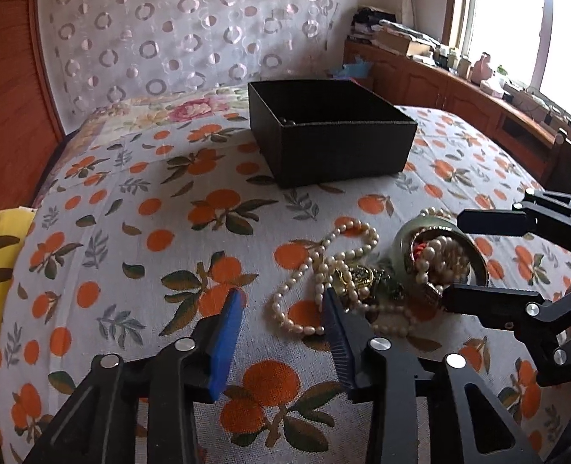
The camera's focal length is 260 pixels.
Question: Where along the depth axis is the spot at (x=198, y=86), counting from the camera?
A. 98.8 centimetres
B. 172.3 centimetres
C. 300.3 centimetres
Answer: B.

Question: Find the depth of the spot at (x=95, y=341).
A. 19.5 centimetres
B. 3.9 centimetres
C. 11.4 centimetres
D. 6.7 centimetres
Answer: C.

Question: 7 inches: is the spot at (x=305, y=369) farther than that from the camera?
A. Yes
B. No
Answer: B.

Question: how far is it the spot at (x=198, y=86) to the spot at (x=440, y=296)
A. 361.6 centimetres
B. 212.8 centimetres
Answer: B.

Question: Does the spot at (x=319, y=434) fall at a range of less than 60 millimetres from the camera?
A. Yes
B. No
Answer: B.

